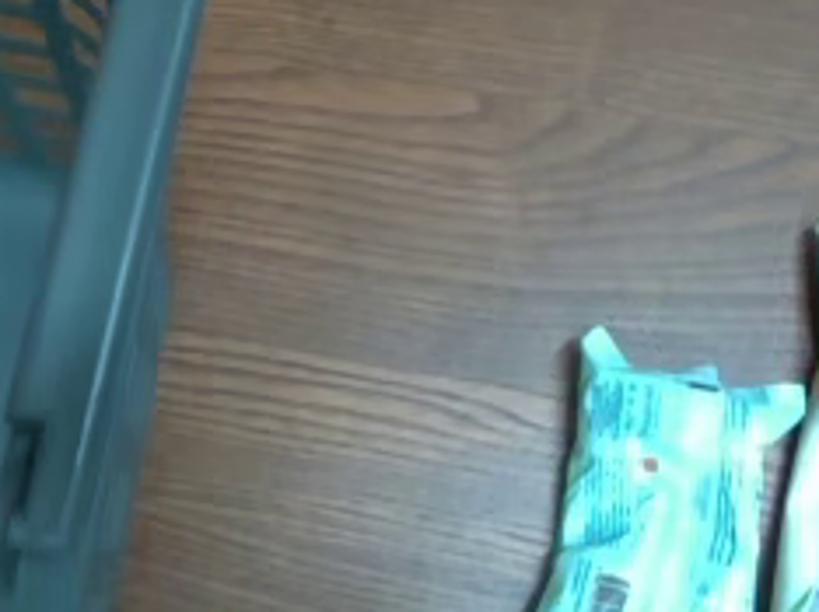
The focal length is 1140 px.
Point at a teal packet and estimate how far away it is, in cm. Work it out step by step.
Position in the image: (656, 571)
Endpoints: (564, 503), (756, 541)
Apparent size = sqrt((756 - 564)^2 + (541 - 503)^2) = 196 px
Physical size: about 6.8 cm
Depth = focal length * physical size / apparent size = 1140 * 6.8 / 196 = 39.6 cm
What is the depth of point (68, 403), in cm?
17.6
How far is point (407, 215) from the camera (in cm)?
47.2
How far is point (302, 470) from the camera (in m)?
0.45
